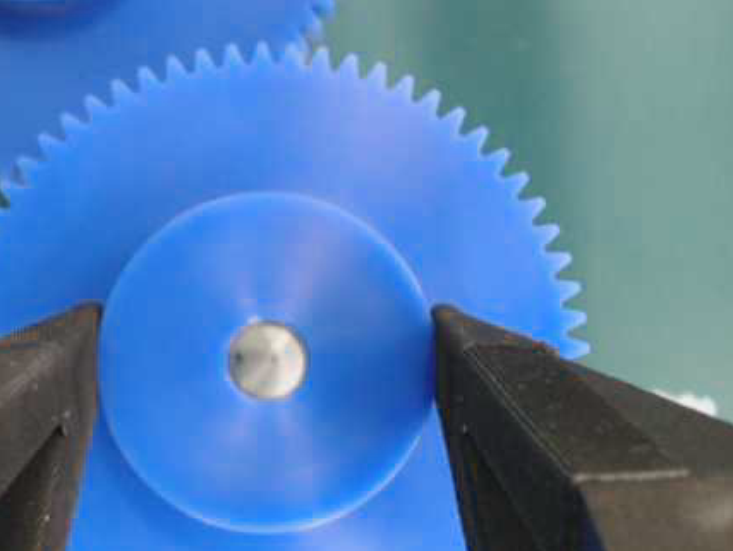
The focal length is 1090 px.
Comparing the spot at pixel [670, 38] and the spot at pixel [732, 529], the more distant object is the spot at pixel [670, 38].
The camera sees the spot at pixel [79, 40] at a depth of 191 millimeters.
In the real scene, the spot at pixel [412, 526] and the spot at pixel [261, 412] are separated by 31 millimeters, point to point.
The spot at pixel [412, 526] sits 169 millimeters from the camera.
The spot at pixel [732, 529] lies at a distance from the spot at pixel [702, 79] of about 159 millimeters.
The camera sees the spot at pixel [261, 412] at a depth of 159 millimeters.
Of the spot at pixel [702, 79] and the spot at pixel [395, 220], the camera is farther from the spot at pixel [702, 79].
